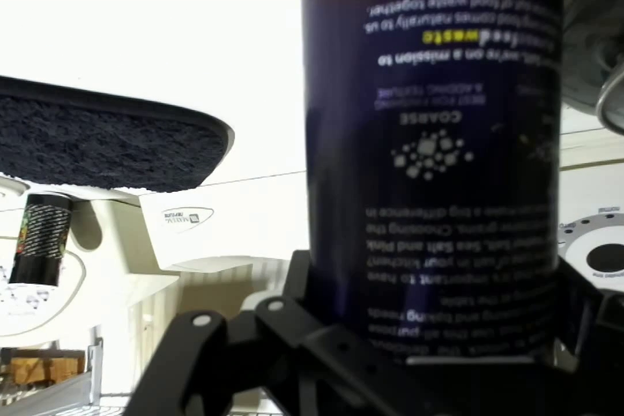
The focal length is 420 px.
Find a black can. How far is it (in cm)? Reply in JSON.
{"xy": [47, 212], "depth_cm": 44.1}
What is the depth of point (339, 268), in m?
0.120
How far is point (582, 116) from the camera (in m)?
0.295
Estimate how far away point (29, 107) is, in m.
0.242
